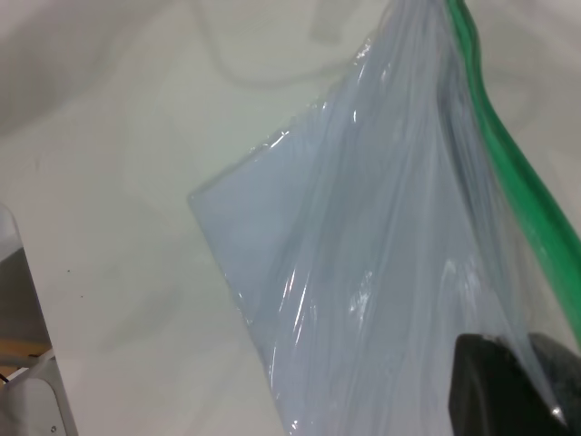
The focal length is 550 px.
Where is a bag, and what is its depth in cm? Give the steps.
Position in the image: (363, 272)
Edges: (242, 312), (543, 185)
Size in pixels = sqrt((543 - 242)**2 + (312 - 185)**2) = 327 px
Actual size ~ 19.9 cm
Distance = focal length * actual size / size in pixels = 550 * 19.9 / 327 = 33.5 cm
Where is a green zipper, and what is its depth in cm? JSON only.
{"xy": [517, 191], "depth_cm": 31.3}
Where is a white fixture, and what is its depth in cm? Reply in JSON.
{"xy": [27, 400], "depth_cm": 72.5}
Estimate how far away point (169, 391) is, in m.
0.370
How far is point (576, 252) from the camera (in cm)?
29.5
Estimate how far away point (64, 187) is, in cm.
45.4
